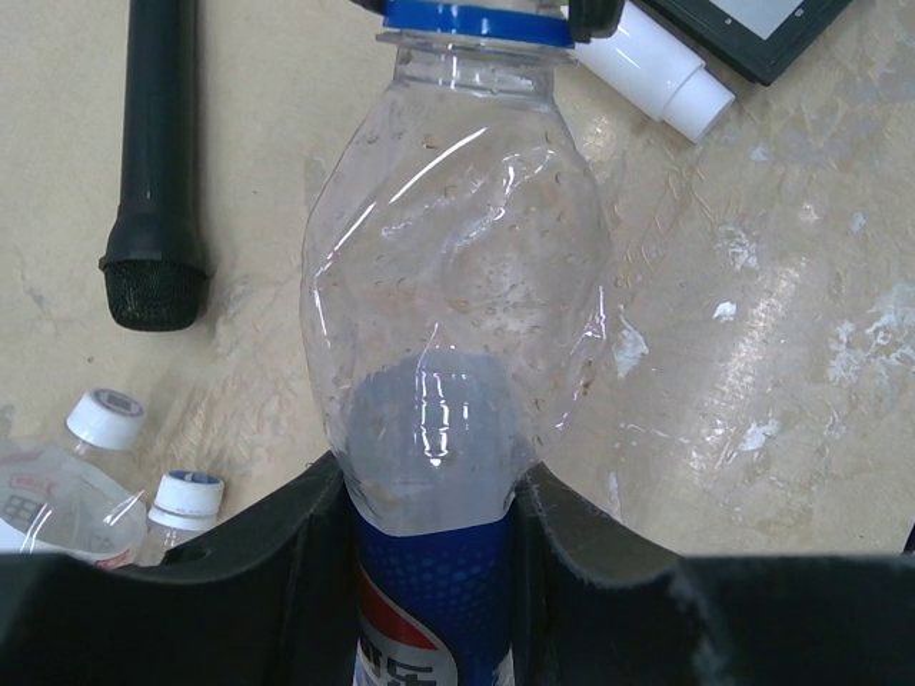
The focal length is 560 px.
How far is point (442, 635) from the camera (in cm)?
10.1
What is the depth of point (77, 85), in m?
0.34
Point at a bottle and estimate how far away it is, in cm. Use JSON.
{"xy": [455, 275], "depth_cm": 8.5}
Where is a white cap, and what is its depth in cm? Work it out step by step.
Pixel: (106, 418)
Opposite edges: (93, 445), (118, 392)
Size in the image = √((118 − 93)² + (445 − 392)²) = 59 px
Real size ≈ 2.8 cm
Distance from the camera = focal length × real size / size in the image = 560 × 2.8 / 59 = 26.6 cm
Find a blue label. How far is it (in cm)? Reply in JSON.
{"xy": [433, 592], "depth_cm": 9.7}
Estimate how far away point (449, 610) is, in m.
0.10
